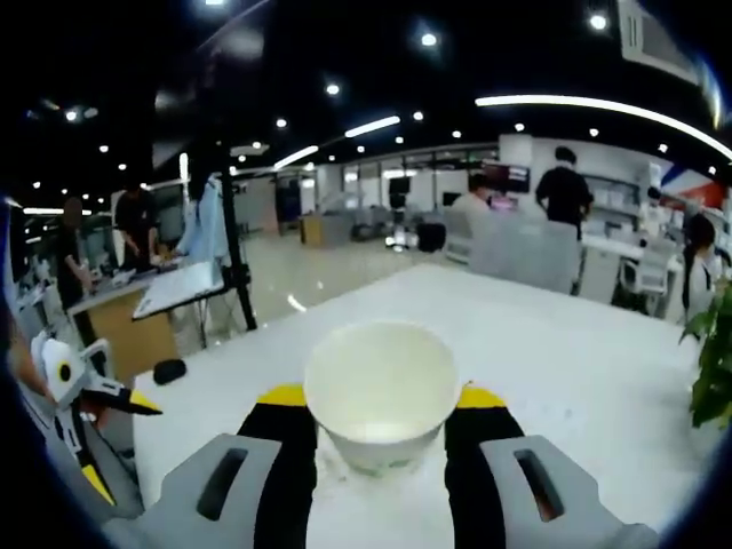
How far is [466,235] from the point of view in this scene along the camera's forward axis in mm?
2053

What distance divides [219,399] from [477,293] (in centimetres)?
79.6

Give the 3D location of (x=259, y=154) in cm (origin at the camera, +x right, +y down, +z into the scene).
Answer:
(-284.1, -296.0, 477.5)

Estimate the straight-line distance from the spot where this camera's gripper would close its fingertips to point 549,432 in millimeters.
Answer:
332

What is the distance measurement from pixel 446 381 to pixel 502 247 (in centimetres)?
94.2

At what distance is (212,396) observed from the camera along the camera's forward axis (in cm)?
34.4

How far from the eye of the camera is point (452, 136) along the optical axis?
14.751 ft

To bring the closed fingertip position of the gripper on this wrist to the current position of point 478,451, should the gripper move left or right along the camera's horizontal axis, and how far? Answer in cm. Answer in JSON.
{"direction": "right", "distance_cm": 2.0}

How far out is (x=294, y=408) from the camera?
3.25 inches

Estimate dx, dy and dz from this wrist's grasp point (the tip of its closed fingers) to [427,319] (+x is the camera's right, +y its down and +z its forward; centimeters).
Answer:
(12.1, 5.5, 50.1)

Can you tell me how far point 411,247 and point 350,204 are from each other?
1.648m

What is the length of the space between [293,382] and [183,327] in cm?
178.7

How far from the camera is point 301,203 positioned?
532.0cm

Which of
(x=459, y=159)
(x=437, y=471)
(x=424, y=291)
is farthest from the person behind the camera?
(x=459, y=159)

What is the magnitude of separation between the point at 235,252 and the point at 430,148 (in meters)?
5.227

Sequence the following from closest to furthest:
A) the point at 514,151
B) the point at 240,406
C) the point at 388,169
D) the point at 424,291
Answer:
the point at 240,406, the point at 424,291, the point at 514,151, the point at 388,169

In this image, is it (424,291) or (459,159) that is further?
(459,159)

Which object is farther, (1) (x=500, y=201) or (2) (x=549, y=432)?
(1) (x=500, y=201)

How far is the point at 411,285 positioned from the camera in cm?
88.5

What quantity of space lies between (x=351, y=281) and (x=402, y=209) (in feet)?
7.623

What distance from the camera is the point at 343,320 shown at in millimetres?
644

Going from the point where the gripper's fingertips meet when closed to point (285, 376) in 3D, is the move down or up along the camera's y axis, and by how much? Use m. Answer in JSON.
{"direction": "down", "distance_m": 0.138}

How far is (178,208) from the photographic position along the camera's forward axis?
4.083 metres

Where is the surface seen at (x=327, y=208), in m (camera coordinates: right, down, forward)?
(-1.094, -1.529, 5.109)

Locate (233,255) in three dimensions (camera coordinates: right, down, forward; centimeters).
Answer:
(-42.7, -6.7, 62.9)

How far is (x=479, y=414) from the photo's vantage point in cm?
7.7

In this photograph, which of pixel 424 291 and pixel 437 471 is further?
pixel 424 291
